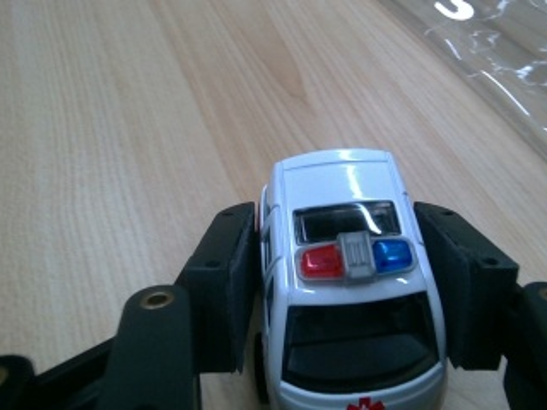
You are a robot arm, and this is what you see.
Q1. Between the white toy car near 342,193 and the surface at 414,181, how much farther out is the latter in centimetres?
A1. 4.6

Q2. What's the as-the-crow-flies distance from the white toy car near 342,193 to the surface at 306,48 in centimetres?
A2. 11.3

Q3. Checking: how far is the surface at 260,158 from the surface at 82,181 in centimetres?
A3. 6.5

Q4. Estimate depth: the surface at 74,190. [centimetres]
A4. 13.8

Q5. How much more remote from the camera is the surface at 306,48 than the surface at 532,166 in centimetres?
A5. 4.4

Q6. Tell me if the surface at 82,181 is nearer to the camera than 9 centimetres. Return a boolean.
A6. False

